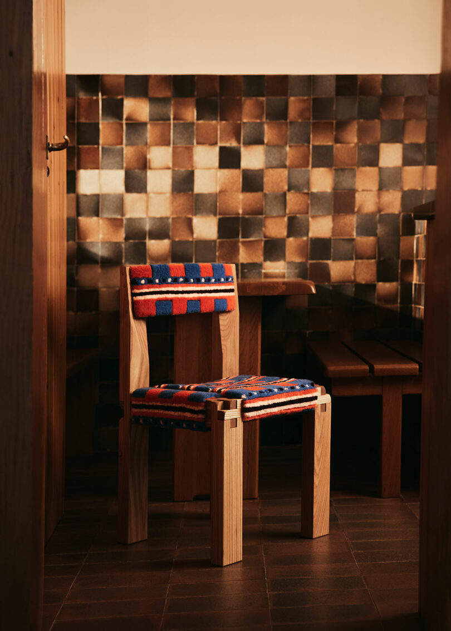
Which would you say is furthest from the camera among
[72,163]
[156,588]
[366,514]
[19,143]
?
[72,163]

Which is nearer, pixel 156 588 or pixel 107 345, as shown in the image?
pixel 156 588

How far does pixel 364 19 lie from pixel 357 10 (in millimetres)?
62

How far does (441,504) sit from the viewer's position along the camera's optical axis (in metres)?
1.55

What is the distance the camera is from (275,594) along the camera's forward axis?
1943mm

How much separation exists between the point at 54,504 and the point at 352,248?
2054mm

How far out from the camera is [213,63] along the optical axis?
3.59 metres

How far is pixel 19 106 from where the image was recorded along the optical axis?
1.42 metres

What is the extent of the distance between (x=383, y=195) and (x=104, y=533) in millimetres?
2264

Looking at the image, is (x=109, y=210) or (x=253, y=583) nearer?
(x=253, y=583)

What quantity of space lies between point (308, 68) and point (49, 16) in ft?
5.62

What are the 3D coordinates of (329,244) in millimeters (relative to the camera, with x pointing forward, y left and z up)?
(3680, -554, 379)

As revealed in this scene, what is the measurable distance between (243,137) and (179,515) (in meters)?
1.98

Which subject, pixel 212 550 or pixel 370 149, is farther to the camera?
pixel 370 149

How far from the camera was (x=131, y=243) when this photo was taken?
143 inches

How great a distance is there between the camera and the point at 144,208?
3627 mm

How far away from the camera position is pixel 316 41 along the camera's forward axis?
3.62m

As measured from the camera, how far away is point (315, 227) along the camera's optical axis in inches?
144

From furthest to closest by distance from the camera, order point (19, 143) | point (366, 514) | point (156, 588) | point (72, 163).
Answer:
point (72, 163)
point (366, 514)
point (156, 588)
point (19, 143)

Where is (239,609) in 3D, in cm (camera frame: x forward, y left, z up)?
(185, -4, -79)

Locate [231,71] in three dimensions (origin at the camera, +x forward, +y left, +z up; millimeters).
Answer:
(3602, -31, 1275)

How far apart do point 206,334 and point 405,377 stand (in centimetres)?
84

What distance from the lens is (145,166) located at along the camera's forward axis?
11.9 ft
